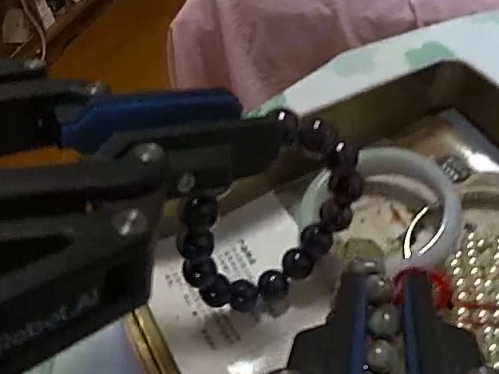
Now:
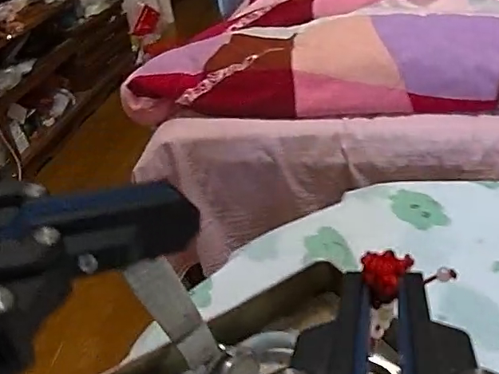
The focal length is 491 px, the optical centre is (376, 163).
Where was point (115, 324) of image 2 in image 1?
hidden
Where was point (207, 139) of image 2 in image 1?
out of view
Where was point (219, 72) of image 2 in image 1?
out of view
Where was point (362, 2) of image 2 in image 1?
out of view
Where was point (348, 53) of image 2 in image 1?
out of view
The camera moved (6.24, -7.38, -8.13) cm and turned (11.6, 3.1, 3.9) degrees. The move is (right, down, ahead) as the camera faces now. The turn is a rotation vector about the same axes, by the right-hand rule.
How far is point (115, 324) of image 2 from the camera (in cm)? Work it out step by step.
Match in image 1: hidden, so can't triangulate
Depth by eye ≈ 105.6 cm
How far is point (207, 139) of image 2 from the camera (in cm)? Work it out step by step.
Match in image 1: out of view, so can't triangulate
Depth by eye ≈ 87.1 cm
